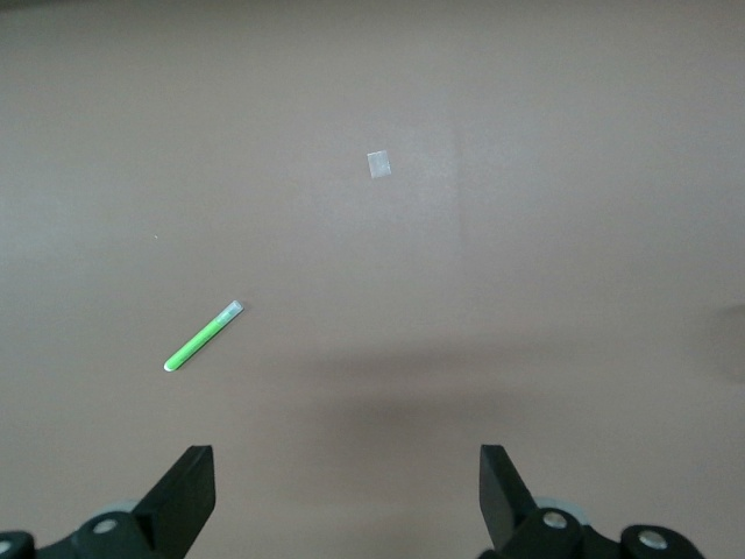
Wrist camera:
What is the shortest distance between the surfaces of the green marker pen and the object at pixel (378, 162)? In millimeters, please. 233 millimetres.
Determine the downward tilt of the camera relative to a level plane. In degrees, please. 82 deg.
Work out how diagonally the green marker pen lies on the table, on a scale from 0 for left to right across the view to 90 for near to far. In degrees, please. 41 deg.
